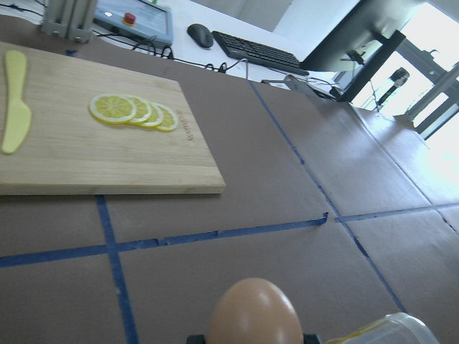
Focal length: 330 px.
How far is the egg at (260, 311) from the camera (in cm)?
15.9
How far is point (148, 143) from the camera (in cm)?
43.8
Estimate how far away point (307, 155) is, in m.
0.68
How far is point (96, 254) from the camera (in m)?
0.32
